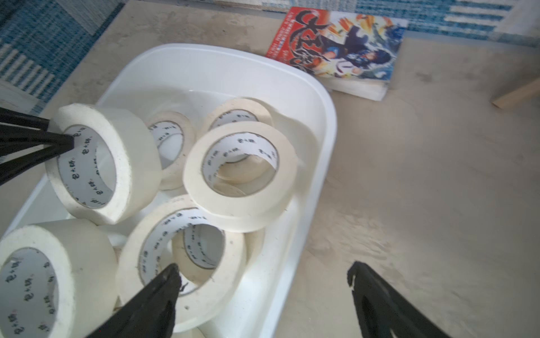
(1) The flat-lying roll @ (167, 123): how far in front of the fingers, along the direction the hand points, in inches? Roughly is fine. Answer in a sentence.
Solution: Looking down the gripper's axis, the fingertips are behind the flat-lying roll @ (167, 123) by 10 inches.
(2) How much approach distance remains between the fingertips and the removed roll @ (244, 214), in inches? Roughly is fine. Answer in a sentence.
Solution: Counting only the direction the gripper points, the removed roll @ (244, 214) is ahead of the jaw tips by 3 inches.
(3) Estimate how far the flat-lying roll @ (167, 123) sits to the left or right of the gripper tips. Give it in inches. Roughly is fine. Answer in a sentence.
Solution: I need to move sideways to line up with the flat-lying roll @ (167, 123), and the move is 7 inches to the left.
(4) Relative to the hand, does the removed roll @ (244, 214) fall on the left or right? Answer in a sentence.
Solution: In this image, the removed roll @ (244, 214) sits on the gripper's left.
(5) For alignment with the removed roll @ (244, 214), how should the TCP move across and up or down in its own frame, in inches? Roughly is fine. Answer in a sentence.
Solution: The alignment correction needed for the removed roll @ (244, 214) in the tool frame is 1 inch to the left and 1 inch down.
